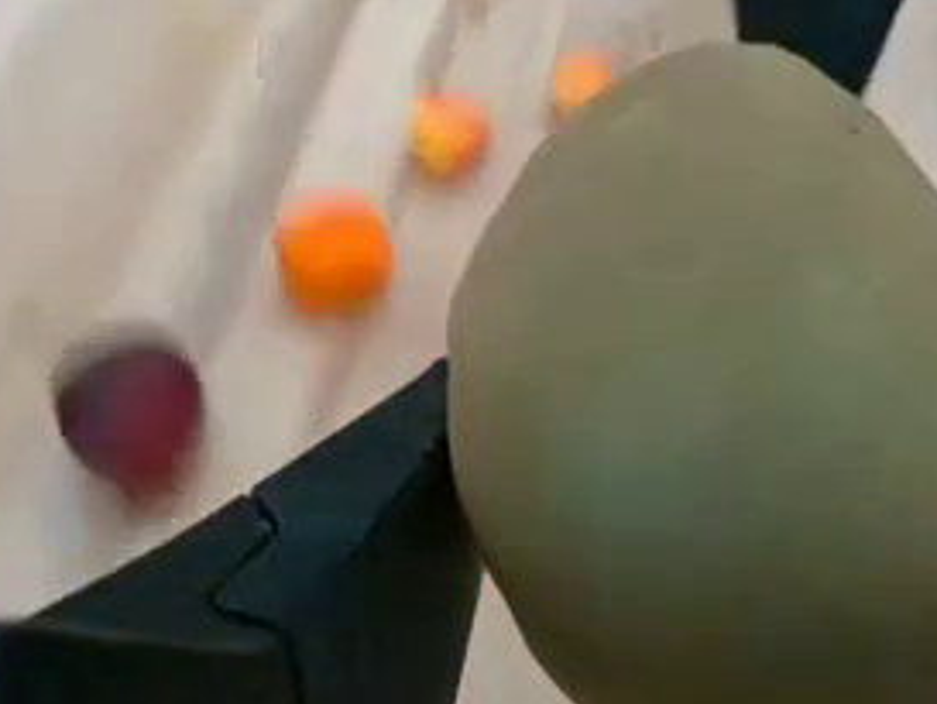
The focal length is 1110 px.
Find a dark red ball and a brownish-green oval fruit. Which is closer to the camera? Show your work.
Dark red ball: pixel (125, 386), depth ≈ 33.5 cm
Brownish-green oval fruit: pixel (760, 420), depth ≈ 7.0 cm
Compare the depths: 7.0 < 33.5
Closer to the camera: brownish-green oval fruit
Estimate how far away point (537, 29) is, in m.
0.53
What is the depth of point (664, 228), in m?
0.08
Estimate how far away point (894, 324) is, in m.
0.07
